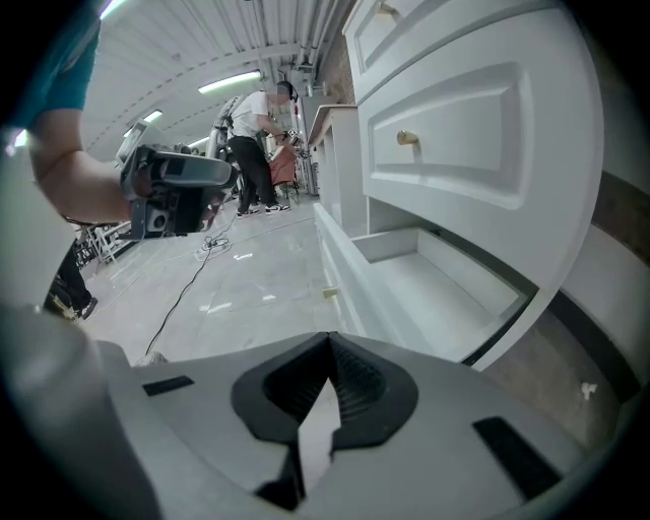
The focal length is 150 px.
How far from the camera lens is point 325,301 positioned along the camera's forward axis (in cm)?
49.8

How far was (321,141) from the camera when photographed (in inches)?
48.33

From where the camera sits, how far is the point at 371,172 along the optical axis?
0.303m

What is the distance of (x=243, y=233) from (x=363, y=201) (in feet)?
3.232

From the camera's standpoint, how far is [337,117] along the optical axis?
26.23 inches

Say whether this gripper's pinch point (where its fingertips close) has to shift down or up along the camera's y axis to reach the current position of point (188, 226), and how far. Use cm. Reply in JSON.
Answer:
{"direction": "up", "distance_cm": 9.7}

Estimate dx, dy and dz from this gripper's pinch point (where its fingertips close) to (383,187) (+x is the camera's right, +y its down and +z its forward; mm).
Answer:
(121, -195, 170)

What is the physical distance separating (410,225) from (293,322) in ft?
1.566

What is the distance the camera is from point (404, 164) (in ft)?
0.652

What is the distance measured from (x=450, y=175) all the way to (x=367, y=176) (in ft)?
0.738

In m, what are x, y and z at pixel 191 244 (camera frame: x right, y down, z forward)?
(-1.259, -0.139, 1.167)

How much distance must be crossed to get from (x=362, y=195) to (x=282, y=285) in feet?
2.430

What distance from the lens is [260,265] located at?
72.9cm

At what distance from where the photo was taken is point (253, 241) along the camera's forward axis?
1.014 m

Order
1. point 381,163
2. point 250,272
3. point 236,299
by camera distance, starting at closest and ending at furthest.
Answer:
1. point 381,163
2. point 236,299
3. point 250,272

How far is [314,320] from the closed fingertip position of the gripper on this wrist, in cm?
35.6

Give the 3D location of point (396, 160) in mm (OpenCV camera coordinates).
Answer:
(117, -162, 215)

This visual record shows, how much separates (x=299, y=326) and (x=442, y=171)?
0.466 meters

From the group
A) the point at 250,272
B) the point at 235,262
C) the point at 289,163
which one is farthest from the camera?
the point at 289,163

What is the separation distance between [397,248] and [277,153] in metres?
2.529

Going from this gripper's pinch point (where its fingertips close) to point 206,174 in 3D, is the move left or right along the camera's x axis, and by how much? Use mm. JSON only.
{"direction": "left", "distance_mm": 120}

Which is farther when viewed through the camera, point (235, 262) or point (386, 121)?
point (235, 262)

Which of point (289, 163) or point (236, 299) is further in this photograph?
point (289, 163)

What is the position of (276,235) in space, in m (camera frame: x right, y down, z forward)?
(-0.345, -0.169, 1.046)

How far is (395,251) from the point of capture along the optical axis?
435 mm

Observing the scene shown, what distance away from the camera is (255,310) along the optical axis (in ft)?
1.593

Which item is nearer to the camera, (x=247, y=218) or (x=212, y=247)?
(x=212, y=247)
